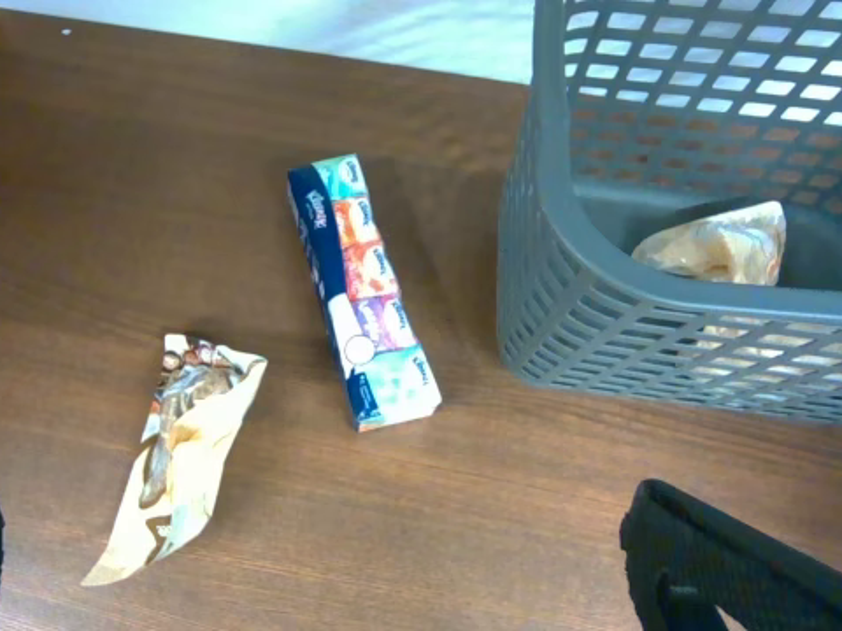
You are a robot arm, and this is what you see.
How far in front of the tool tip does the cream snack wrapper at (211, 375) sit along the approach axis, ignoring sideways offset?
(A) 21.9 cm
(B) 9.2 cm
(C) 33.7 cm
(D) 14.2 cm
C
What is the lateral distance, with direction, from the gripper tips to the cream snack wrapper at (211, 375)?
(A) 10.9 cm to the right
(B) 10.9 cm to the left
B
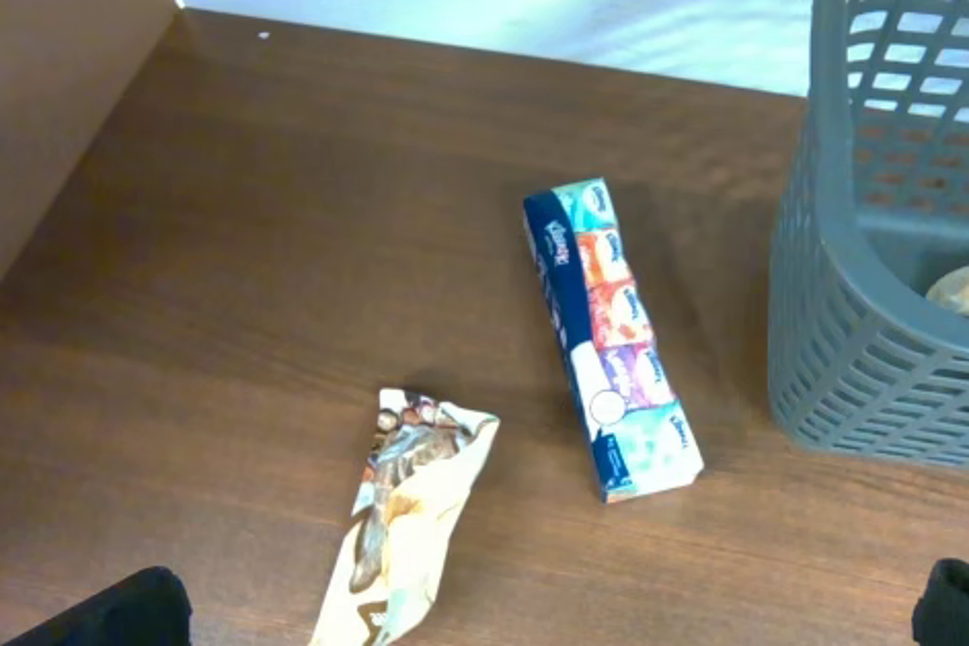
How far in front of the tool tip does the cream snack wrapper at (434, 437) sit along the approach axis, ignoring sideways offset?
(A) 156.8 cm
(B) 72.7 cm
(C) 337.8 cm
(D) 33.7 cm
D
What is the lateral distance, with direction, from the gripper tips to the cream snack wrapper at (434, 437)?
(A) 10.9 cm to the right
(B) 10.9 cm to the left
B
